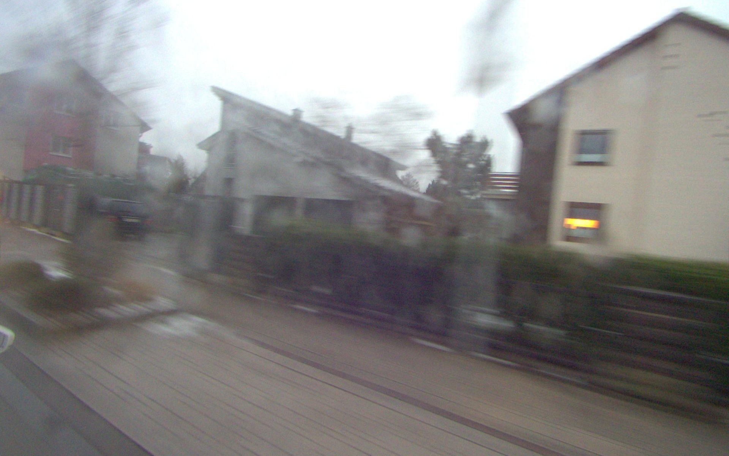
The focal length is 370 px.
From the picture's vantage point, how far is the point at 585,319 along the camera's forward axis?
4556 mm

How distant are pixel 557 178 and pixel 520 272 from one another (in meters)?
12.0

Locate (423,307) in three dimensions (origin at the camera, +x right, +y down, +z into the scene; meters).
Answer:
(0.86, 1.01, 5.63)

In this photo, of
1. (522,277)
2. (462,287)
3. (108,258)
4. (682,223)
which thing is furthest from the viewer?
(682,223)

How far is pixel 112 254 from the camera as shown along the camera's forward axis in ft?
18.7

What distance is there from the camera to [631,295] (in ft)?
13.2

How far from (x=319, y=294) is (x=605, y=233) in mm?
12618

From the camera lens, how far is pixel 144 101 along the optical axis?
18.1ft

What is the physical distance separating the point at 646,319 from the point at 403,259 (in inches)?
119

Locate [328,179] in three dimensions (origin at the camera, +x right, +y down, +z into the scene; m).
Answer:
(-1.43, -2.13, 14.16)

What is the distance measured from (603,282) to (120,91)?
254 inches

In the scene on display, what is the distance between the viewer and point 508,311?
502cm

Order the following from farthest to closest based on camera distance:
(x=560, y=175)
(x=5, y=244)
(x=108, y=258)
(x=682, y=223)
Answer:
(x=560, y=175)
(x=682, y=223)
(x=5, y=244)
(x=108, y=258)

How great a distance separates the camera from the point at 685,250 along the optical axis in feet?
42.6

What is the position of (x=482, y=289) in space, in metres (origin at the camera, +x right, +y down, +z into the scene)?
(1.51, 0.64, 4.90)

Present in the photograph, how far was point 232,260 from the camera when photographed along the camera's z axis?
279 inches

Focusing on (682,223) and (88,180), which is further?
(682,223)

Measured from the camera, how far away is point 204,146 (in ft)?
94.2

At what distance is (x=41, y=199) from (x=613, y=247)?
69.5ft

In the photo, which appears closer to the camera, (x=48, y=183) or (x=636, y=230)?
(x=636, y=230)

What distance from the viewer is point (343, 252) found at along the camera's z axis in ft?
20.6

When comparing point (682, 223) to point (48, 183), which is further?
point (48, 183)

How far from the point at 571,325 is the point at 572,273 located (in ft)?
2.10
